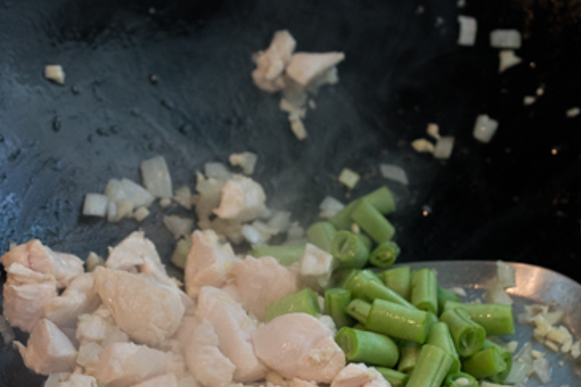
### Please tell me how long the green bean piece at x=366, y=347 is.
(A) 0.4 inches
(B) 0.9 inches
(B)

